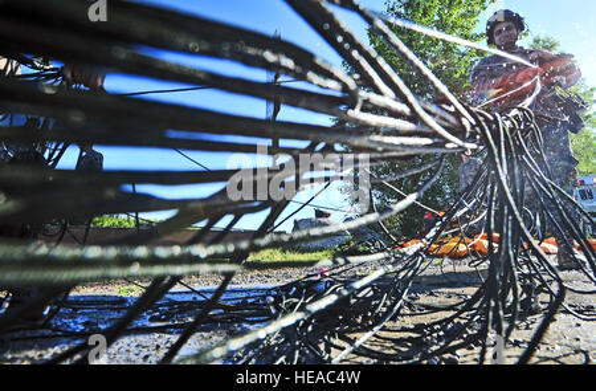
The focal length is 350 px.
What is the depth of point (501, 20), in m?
2.497
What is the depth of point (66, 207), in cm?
62.8
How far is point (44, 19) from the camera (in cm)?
63.5
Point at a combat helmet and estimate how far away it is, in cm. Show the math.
Pixel: (503, 17)
Edge pixels: (486, 29), (521, 16)
Span in the image = √((521 − 486)² + (29 − 16)²) = 37 px
Actual span ≈ 26.1 cm
Distance = focal length × actual span ÷ span in the image = 350 × 26.1 ÷ 37 = 246.9 cm
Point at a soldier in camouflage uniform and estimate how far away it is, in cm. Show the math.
Pixel: (538, 102)
Edge pixels: (496, 12), (575, 267)
Span in the image = √((575 − 496)² + (267 − 12)²) = 267 px
Actual span ≈ 175.7 cm
Distance = focal length × actual span ÷ span in the image = 350 × 175.7 ÷ 267 = 230.3 cm
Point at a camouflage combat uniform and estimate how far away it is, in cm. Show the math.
Pixel: (545, 121)
Edge pixels: (502, 57), (566, 251)
Span in the image = √((566 − 502)² + (251 − 57)²) = 204 px
Actual span ≈ 134.0 cm
Distance = focal length × actual span ÷ span in the image = 350 × 134.0 ÷ 204 = 229.9 cm
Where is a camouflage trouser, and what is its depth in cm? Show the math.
Pixel: (556, 175)
Edge pixels: (558, 122), (559, 247)
Span in the image = √((559 − 558)² + (247 − 122)²) = 125 px
Actual span ≈ 82.8 cm
Distance = focal length × actual span ÷ span in the image = 350 × 82.8 ÷ 125 = 231.8 cm
